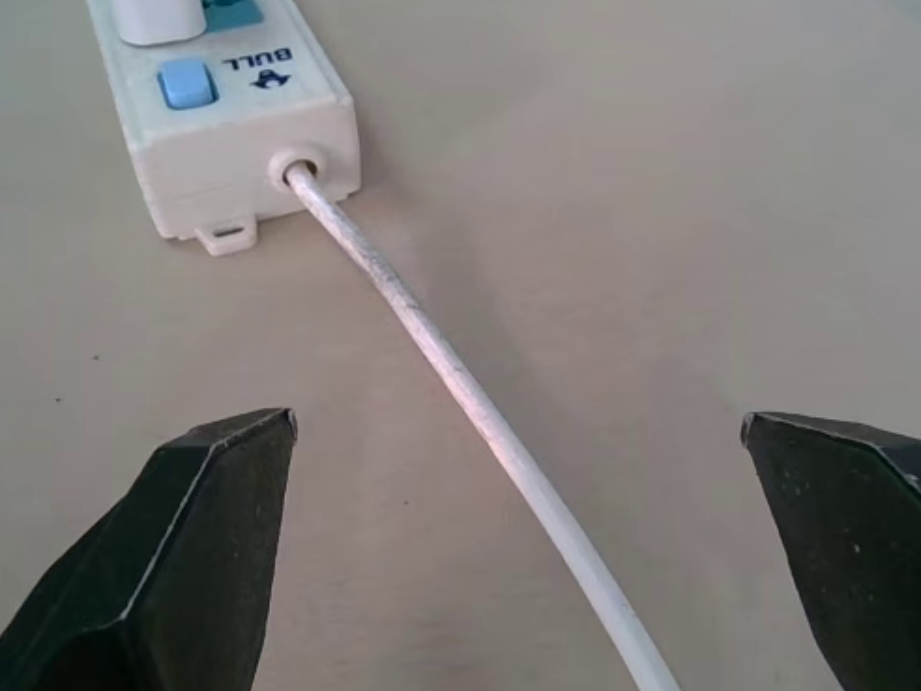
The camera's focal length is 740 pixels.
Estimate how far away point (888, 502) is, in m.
0.072
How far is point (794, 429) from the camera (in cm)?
9.1
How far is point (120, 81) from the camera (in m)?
0.194
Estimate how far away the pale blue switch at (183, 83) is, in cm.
18.1
